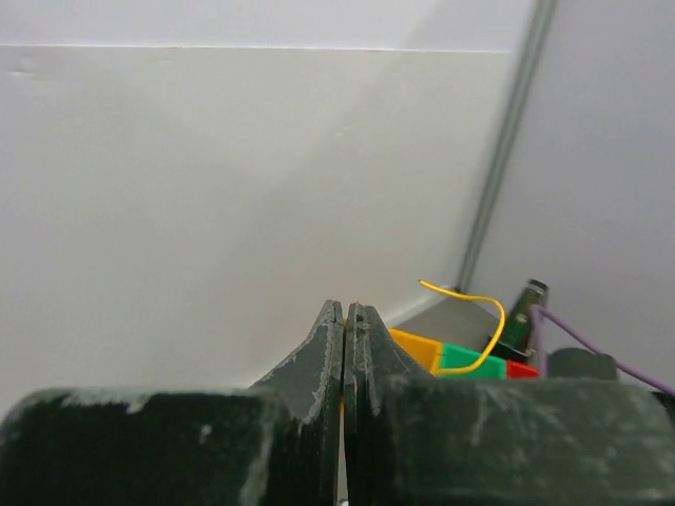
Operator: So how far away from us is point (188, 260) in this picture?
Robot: Roughly 642 millimeters.
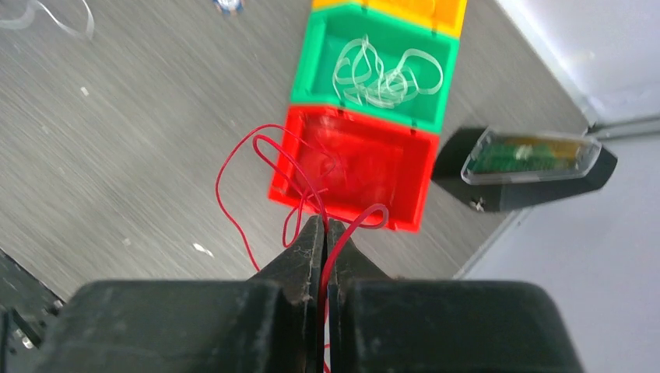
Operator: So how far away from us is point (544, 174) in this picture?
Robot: Roughly 331 millimeters.
